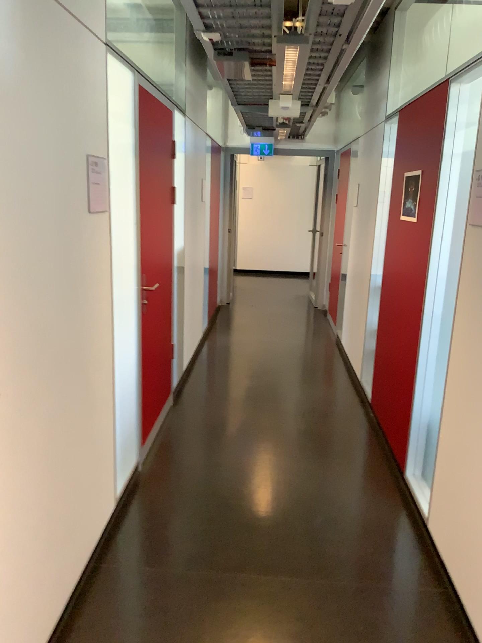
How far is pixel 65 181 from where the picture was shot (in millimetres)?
1780

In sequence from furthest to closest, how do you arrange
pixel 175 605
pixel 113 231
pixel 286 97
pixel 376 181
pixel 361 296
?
pixel 361 296 > pixel 376 181 > pixel 286 97 > pixel 113 231 > pixel 175 605

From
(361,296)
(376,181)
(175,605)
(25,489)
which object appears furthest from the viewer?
(361,296)

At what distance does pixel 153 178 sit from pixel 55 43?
153 cm

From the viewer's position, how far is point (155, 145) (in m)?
3.22

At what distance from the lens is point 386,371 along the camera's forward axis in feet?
11.4

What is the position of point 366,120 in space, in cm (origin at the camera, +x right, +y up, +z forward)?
(113, 173, 477)

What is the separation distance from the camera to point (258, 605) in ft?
6.95

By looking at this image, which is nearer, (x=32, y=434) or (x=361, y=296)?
(x=32, y=434)

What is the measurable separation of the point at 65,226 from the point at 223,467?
189cm

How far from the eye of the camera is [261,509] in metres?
2.75

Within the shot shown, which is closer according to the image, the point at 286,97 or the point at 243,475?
the point at 243,475

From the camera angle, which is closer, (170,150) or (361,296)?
(170,150)

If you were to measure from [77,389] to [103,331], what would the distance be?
0.35 meters

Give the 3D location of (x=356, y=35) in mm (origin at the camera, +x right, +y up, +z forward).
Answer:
(573, 1374, 2631)

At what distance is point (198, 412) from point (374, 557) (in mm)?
1856

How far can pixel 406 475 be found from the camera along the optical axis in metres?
2.92

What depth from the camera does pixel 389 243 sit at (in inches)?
140

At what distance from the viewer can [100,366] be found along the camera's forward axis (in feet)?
7.38

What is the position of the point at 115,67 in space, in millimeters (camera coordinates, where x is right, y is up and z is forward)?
(-541, 1071, 2322)

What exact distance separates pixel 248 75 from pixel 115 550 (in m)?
2.74

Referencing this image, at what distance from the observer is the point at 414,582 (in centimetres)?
226

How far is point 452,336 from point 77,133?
1766mm
